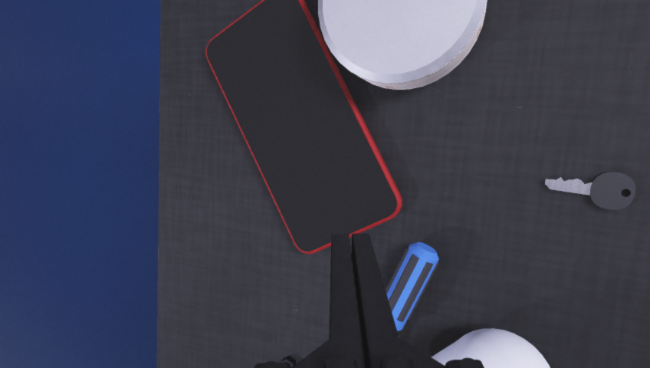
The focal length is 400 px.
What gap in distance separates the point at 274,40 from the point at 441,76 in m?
0.106

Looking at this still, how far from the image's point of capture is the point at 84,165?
1.582 meters

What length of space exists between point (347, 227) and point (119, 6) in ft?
5.161

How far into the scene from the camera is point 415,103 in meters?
0.231

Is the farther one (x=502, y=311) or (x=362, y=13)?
(x=502, y=311)

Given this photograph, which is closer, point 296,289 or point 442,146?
point 442,146

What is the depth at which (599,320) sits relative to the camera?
0.210 meters

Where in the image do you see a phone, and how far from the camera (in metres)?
(302, 124), 0.247 metres

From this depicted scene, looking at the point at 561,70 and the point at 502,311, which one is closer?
the point at 561,70

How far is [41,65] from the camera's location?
1.609 meters

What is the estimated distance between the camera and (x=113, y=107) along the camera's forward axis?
1502 millimetres

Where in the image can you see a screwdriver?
[411, 280]

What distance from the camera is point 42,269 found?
5.676 feet

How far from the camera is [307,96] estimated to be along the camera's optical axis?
0.244m

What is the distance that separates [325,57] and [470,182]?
113 millimetres

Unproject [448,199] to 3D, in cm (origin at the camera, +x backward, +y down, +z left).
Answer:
(-23.0, 0.9, -7.1)

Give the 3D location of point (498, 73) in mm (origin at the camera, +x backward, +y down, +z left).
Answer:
(-214, -60, -94)

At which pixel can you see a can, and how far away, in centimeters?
(401, 37), 19.6 centimeters

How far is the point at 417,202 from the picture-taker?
23.6 centimetres

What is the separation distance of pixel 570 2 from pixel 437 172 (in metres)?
0.108

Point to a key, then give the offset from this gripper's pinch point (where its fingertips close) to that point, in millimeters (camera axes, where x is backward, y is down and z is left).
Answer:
(599,188), offset (-66, -24, -131)

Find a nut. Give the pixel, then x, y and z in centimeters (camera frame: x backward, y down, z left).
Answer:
(289,360), at (-27.2, 12.1, 2.4)
